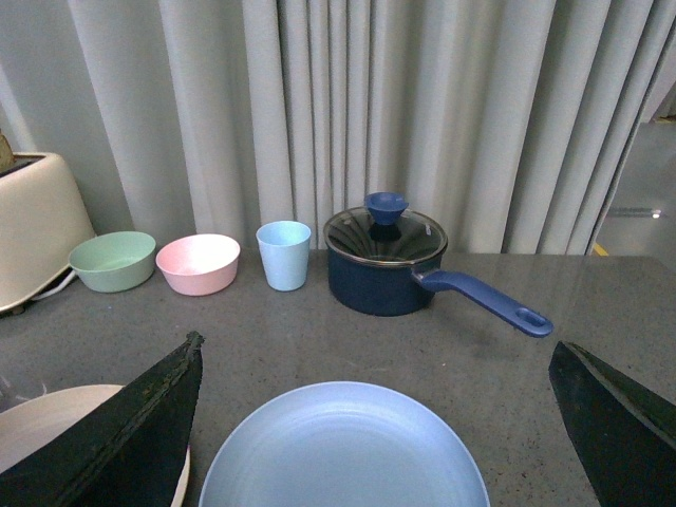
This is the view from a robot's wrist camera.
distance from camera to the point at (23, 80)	0.585 metres
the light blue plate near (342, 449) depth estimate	0.385 metres
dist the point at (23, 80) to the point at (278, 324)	0.497 metres
